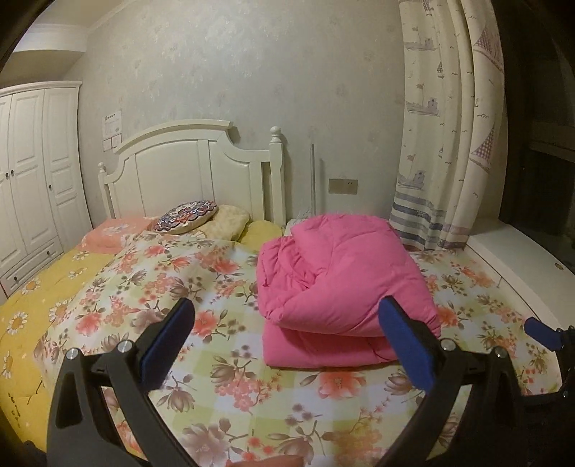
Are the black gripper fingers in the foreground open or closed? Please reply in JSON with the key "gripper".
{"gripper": "open"}
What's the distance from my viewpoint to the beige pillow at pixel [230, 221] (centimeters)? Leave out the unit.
116.3
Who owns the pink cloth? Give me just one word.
Unknown
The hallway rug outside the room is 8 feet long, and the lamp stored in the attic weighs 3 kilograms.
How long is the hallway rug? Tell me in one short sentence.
The hallway rug is 8 feet long.
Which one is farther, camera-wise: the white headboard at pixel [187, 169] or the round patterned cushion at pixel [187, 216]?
white headboard
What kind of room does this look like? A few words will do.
A bedroom
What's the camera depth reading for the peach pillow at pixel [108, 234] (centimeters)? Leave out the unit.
113.4
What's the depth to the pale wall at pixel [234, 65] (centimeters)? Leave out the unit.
102.7
